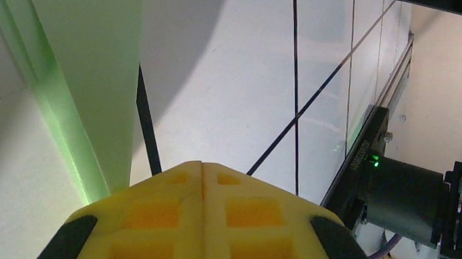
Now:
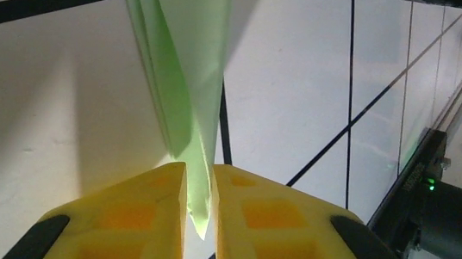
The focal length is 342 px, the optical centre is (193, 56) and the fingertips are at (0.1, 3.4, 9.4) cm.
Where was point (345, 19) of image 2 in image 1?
[287, 7]
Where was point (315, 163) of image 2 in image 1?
[268, 155]
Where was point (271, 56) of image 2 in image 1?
[206, 56]
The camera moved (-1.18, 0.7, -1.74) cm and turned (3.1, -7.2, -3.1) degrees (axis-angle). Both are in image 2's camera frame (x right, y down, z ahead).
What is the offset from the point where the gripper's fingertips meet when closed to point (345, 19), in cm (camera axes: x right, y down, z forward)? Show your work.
Same point in image 1: (287, 7)
Lens distortion: small
With the camera's turn undone = (287, 7) rotated by (-3.1, 7.2, 3.1) degrees = (337, 31)
Disparity in y = 31 − 19 = 12 px
Pixels from centre = 31 − 56 = -25 px
Depth = (focal length × move down − pixels from centre × move ahead) / disparity = (342 × 0.7 − (-25) × (-1.74)) / 12 = (239.4 − 43.5) / 12 = 195.9 / 12 = 16.3 cm
Right of the camera = (x − centre x) × depth / focal length = (345 − 193) × 16.3 / 342 = 7.2 cm
Down from the camera = (y − centre y) × depth / focal length = (19 − 56) × 16.3 / 342 = -1.8 cm
Offset = (right, down, depth) − fingertips = (7.2, -1.8, 16.3) − (0.1, 3.4, 9.4) = (7.1, -5.2, 6.9) cm
Between the fingers? no
